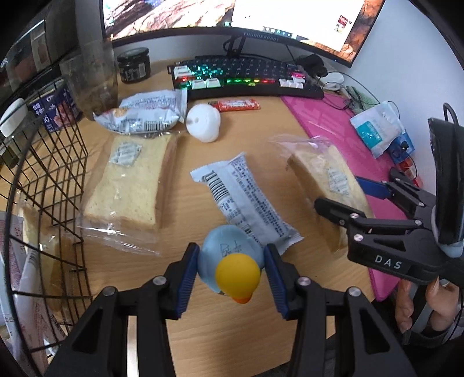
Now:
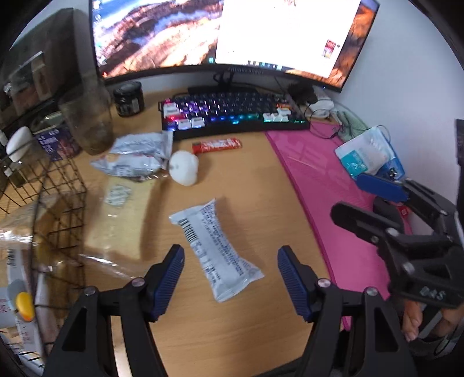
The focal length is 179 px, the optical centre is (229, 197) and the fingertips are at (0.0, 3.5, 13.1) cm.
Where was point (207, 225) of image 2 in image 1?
[240, 178]
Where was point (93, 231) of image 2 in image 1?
[95, 197]
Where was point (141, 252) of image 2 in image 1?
[156, 217]
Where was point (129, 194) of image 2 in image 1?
[139, 151]
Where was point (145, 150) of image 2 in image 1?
[158, 106]
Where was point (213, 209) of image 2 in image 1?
[244, 161]
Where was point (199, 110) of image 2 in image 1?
[213, 72]
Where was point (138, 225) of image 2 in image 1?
[152, 185]
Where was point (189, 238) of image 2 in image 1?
[217, 195]
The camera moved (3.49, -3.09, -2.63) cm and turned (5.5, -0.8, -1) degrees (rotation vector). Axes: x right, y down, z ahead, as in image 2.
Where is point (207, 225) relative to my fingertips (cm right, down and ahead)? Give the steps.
Match in image 1: (240, 178)
Lens distortion: small
With the camera's turn undone = (240, 178) rotated by (-5.5, 0.8, 1) degrees = (243, 195)
Parallax in x = 243 - 207 = 36 px
Pixels from centre = 243 - 229 = 14 px
Depth = (focal length * move right - pixels from centre * move ahead) / parallax = (179 * 3.49 - 14 * (-2.63)) / 36 = (624.71 - (-36.82)) / 36 = 661.53 / 36 = 18.4 cm
Right of the camera = (x - centre x) * depth / focal length = (207 - 229) * 18.4 / 179 = -2.3 cm
Down from the camera = (y - centre y) * depth / focal length = (225 - 197) * 18.4 / 179 = 2.9 cm
From the fingertips = (right, down, depth) - fingertips = (-2.3, 2.9, 18.4) - (0.0, 3.5, 13.1) = (-2.3, -0.6, 5.3) cm
Between the fingers? no
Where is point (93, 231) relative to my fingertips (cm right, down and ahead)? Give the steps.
Match in image 1: (95, 197)
Lens distortion: too large to triangulate
Depth: about 16.8 cm
Right of the camera: about -16.6 cm
Down from the camera: about 4.1 cm
From the fingertips = (right, down, depth) - fingertips = (-16.6, 4.1, 16.8) - (0.0, 3.5, 13.1) = (-16.6, 0.6, 3.7) cm
Between the fingers? no
